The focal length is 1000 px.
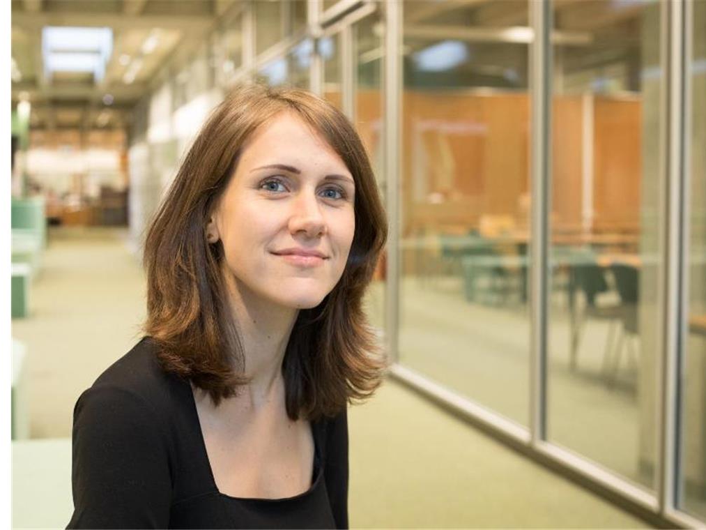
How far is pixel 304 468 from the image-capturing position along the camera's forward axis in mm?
1462

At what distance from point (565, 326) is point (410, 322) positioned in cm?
143

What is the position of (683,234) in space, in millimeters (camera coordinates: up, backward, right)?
(109, -3564, 1185)

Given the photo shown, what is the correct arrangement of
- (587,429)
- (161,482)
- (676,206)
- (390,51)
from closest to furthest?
1. (161,482)
2. (676,206)
3. (587,429)
4. (390,51)

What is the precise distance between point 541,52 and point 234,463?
3.45 meters

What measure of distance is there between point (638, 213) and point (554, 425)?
3.77 feet

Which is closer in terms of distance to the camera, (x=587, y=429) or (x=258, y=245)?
(x=258, y=245)

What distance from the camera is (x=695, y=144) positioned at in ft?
11.5

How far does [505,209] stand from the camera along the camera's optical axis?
191 inches

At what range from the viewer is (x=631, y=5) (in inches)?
151

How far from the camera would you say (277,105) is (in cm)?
126

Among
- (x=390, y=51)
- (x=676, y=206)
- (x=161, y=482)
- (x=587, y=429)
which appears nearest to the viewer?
(x=161, y=482)

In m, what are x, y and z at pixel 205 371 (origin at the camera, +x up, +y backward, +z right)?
(-0.13, -1.26, -0.19)

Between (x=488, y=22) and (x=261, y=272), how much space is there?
12.3 ft

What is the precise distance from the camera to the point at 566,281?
14.5ft

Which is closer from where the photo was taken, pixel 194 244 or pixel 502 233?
pixel 194 244

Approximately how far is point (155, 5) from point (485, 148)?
8.05ft

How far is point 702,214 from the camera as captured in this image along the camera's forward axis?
349 centimetres

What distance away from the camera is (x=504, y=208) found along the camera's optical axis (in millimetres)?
4851

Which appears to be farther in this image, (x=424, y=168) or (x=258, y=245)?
(x=424, y=168)

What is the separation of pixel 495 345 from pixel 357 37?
2.07 metres

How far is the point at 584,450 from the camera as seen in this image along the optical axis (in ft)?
14.2

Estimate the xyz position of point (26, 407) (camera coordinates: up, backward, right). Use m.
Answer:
(-0.37, -2.60, -0.85)
